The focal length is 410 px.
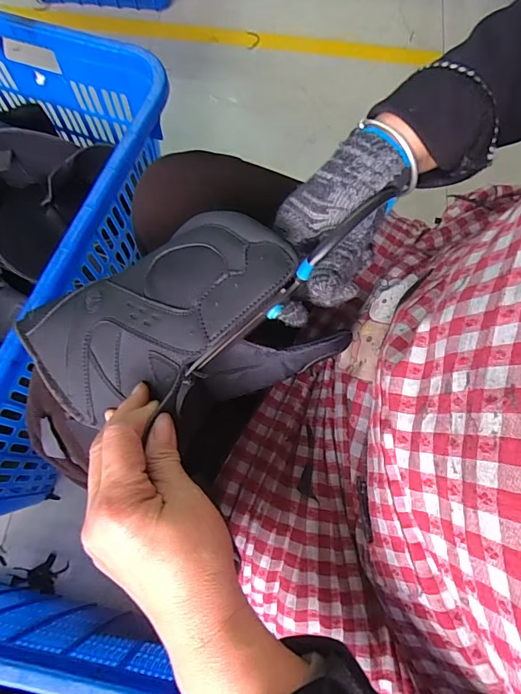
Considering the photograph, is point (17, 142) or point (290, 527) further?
point (17, 142)

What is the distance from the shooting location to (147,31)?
114.0 cm

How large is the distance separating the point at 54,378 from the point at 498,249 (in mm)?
300

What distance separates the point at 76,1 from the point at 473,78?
136.5 centimetres

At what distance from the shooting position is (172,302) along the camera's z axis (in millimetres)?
282

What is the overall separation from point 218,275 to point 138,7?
1348 millimetres

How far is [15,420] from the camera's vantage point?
0.536 metres

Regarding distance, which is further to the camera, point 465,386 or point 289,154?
point 289,154

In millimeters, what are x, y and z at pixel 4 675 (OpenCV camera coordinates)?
(-221, 284, 356)

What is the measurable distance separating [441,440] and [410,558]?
0.316ft

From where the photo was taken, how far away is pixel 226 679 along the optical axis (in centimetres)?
20.1

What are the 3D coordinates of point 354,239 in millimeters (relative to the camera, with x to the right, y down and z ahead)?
(63, -72, 277)

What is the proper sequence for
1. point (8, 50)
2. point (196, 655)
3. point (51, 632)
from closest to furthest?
point (196, 655) → point (51, 632) → point (8, 50)

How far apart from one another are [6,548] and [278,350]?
0.741 meters

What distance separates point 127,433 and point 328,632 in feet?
0.695

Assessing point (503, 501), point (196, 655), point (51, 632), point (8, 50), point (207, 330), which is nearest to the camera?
point (503, 501)

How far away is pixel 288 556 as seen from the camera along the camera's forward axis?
0.313 meters

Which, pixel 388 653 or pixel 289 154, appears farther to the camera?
pixel 289 154

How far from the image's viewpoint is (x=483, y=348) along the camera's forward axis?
0.170 meters

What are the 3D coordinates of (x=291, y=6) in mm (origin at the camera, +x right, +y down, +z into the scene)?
(92, -1004, 1213)

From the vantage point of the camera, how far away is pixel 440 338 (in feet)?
0.660

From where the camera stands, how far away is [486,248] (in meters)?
0.207

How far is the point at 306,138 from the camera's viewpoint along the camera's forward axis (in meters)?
1.053
